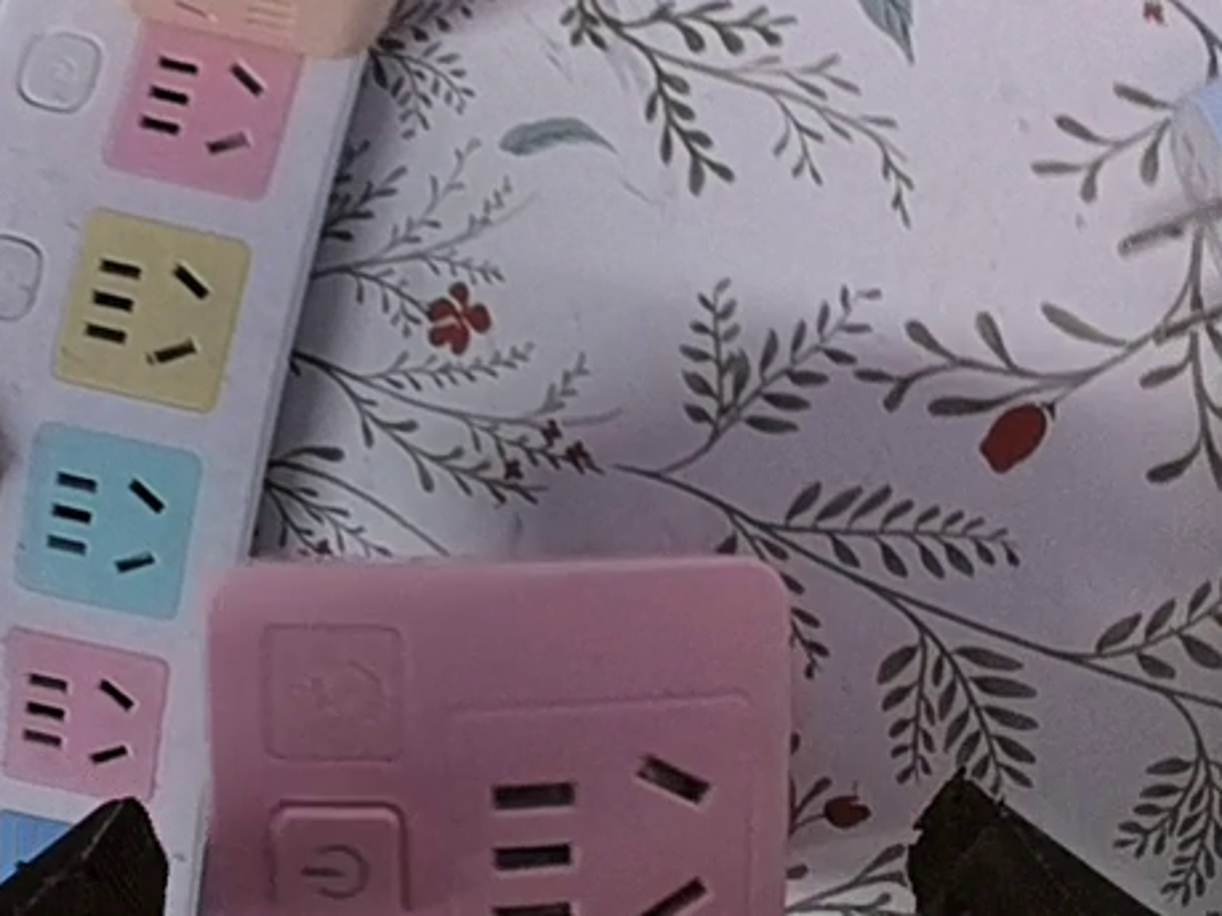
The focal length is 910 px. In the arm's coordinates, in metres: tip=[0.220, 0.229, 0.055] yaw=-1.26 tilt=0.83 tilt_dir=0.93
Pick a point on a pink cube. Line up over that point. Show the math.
Pink cube: at (499, 784)
Going straight down, the gripper lands at: (541, 857)
Error right in the picture ≈ 0.005 m (as if seen from straight overhead; perspective puts the point's pixel left of the landing spot)
Error up in the picture ≈ 0.012 m
Picture right, in the arm's axes = (cos(yaw), sin(yaw)) = (cos(-1.26), sin(-1.26)) = (0.306, -0.952)
Picture up, in the arm's axes = (-sin(yaw), cos(yaw)) = (0.952, 0.306)
Move = error right * picture right + error up * picture up = 0.005 * (0.306, -0.952) + 0.012 * (0.952, 0.306) = (0.013, -0.001) m
Goal = tip + move = (0.220, 0.229) + (0.013, -0.001) = (0.233, 0.228) m
Length of the move = sqrt(0.013^2 + (-0.001)^2) = 0.013 m
Lined up already (within 0.02 m)? 0.013 < 0.02, so yes
